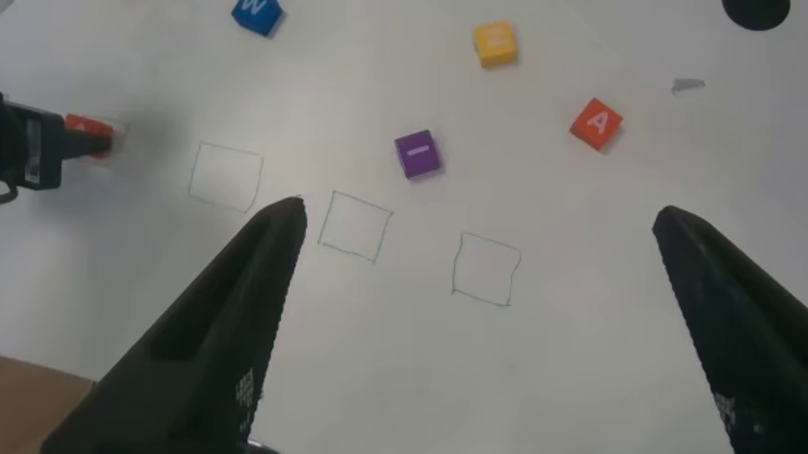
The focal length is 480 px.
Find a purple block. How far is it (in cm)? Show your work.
Location: (414, 145)
Opposite edges: (412, 135), (424, 173)
Size in pixels = sqrt((424 - 412)^2 + (173 - 135)^2) = 40 px
Physical size ≈ 3.2 cm
Depth = focal length * physical size / size in pixels = 480 * 3.2 / 40 = 38.4 cm
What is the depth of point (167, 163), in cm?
39.7
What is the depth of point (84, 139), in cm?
35.7
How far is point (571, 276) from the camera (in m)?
0.378
